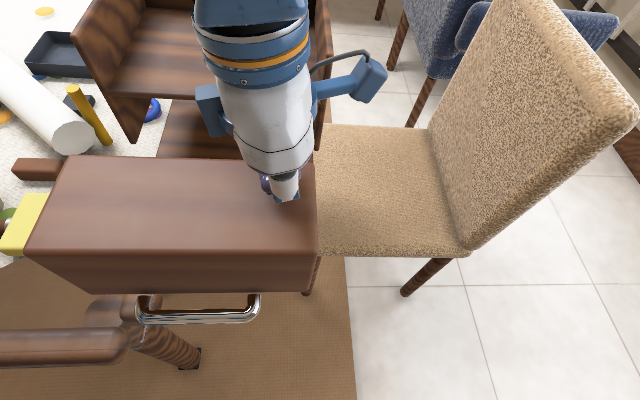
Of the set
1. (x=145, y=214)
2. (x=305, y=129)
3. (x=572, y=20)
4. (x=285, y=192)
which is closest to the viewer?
(x=305, y=129)

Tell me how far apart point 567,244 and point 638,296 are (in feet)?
1.077

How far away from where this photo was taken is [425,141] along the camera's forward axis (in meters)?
1.078

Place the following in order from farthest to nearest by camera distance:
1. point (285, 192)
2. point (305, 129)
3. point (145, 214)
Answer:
point (145, 214) → point (285, 192) → point (305, 129)

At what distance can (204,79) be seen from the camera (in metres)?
0.452

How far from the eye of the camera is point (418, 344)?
3.923 ft

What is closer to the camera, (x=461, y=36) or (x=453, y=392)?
(x=453, y=392)

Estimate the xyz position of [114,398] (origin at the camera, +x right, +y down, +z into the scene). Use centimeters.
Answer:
(-64.0, 61.8, 100.2)

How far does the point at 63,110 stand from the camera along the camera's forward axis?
55.0 cm

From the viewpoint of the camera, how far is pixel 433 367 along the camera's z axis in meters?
1.159

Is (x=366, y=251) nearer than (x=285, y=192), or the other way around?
(x=285, y=192)

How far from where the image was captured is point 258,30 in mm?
148

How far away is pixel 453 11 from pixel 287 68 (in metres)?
1.341

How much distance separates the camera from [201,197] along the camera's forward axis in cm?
31.0

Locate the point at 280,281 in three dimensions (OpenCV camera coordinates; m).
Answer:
(-0.043, 0.089, 0.350)

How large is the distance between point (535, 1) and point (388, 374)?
1.137m

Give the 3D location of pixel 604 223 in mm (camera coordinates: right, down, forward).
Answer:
(1414, 117, 1598)

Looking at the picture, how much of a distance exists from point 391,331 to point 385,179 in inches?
24.01

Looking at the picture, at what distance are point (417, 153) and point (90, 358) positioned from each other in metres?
0.948

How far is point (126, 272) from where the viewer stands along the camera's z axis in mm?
307

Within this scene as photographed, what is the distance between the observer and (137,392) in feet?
3.334

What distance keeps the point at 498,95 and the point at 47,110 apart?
885 mm

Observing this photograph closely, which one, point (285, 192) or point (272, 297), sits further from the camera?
point (272, 297)
